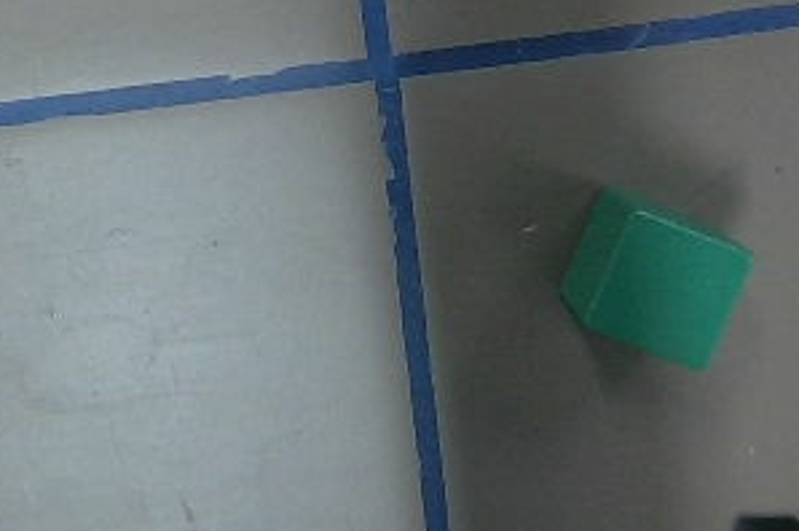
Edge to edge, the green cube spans 5.9 cm.
